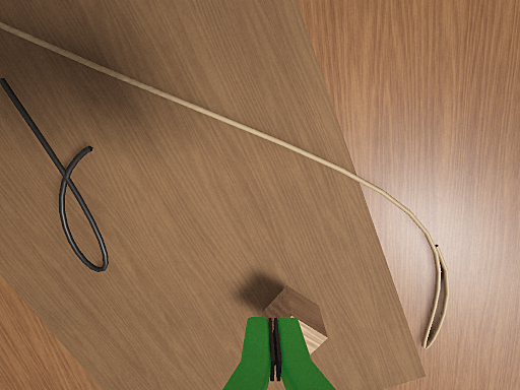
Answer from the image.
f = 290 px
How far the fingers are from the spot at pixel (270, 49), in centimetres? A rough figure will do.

Roughly 17 cm.

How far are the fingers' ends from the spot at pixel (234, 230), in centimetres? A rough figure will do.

Roughly 12 cm.

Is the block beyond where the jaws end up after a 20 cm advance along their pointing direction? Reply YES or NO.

NO.

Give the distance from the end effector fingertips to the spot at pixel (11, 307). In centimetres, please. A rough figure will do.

Roughly 28 cm.

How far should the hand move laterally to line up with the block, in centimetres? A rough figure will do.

Right 3 cm.

